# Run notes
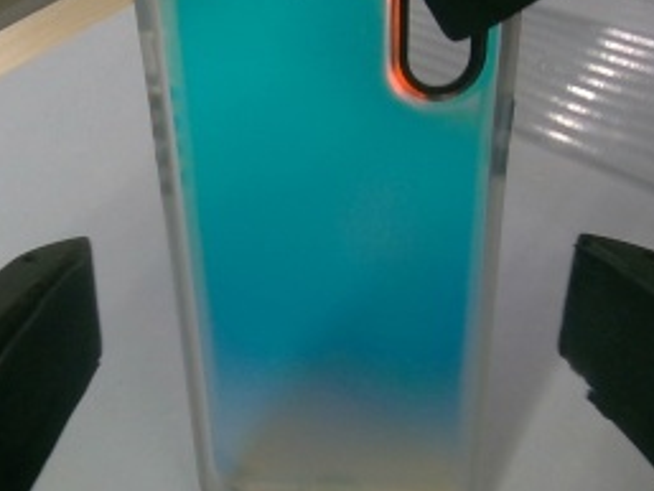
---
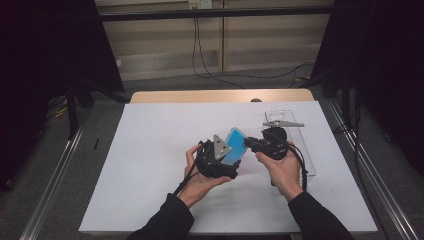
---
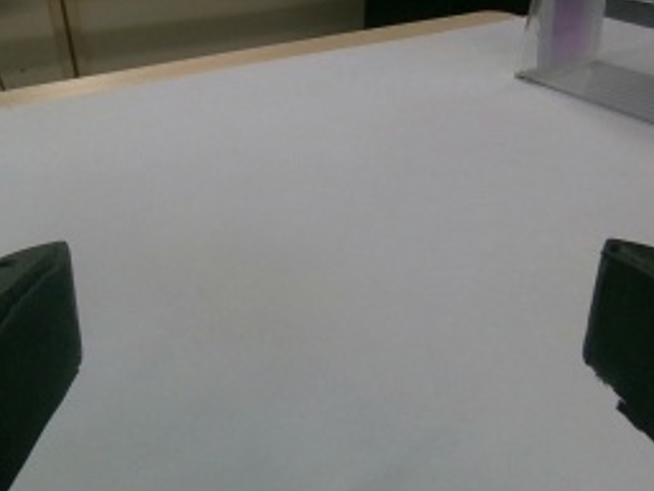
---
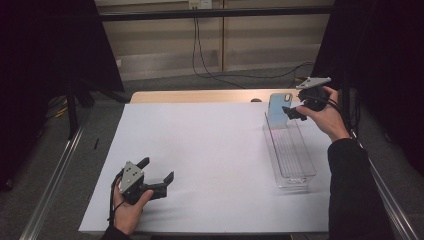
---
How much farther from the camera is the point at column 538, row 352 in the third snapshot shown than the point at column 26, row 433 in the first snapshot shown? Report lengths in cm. 14 centimetres
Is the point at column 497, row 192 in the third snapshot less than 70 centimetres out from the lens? yes
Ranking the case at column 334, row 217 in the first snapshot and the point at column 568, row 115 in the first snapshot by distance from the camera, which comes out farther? the point at column 568, row 115 in the first snapshot
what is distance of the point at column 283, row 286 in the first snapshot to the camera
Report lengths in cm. 13 centimetres
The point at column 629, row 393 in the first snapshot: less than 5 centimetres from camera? no
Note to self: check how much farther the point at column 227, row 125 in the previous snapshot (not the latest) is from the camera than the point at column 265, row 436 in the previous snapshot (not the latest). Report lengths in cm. 18 centimetres
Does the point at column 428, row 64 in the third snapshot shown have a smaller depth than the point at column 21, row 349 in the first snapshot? no
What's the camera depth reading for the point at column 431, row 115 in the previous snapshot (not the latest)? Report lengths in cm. 38 centimetres
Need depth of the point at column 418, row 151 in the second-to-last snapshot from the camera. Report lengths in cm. 34 centimetres
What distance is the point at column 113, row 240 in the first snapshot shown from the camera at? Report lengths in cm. 23 centimetres
